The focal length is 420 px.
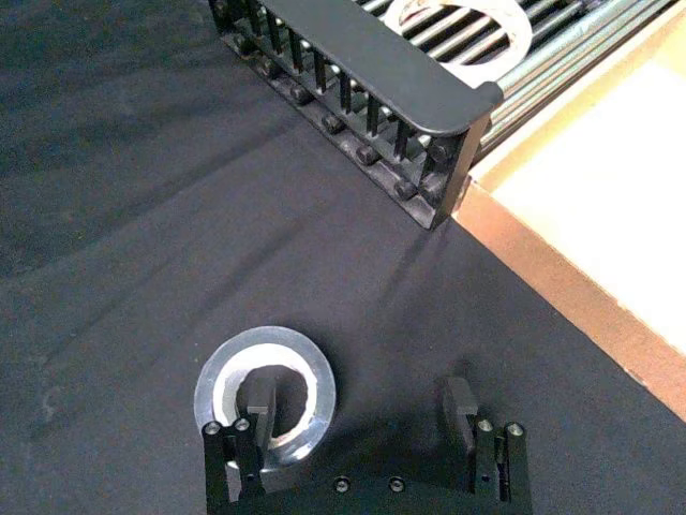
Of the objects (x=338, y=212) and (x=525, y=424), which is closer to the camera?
(x=525, y=424)

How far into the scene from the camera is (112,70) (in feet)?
0.977

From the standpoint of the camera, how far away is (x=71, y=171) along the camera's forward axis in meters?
0.260

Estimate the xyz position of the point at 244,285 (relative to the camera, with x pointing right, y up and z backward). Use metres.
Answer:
(-0.053, -0.012, -0.223)

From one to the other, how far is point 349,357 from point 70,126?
0.787 feet

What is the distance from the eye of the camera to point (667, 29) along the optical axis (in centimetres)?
25.9

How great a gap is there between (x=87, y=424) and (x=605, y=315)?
0.243 meters

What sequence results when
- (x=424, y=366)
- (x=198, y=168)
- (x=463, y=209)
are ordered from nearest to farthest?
(x=424, y=366), (x=463, y=209), (x=198, y=168)

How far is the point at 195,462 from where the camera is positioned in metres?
0.187

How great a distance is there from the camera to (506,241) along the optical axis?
21.3cm

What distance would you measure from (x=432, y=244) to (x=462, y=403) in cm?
9.1

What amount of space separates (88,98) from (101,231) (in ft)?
0.365

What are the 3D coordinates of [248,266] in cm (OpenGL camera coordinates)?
(-5.3, -0.1, -22.8)

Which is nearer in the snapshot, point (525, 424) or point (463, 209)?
point (525, 424)

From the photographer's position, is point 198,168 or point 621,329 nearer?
point 621,329

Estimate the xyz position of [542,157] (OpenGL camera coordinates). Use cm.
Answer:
(11.8, 6.4, -25.1)

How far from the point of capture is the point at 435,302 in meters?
0.216

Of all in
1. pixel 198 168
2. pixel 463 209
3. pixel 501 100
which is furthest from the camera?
pixel 198 168

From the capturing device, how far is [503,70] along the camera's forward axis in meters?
0.254

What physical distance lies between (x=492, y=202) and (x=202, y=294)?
0.506 ft

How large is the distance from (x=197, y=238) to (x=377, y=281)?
0.104 m

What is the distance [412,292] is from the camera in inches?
8.60

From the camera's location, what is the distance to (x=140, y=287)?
0.225 m
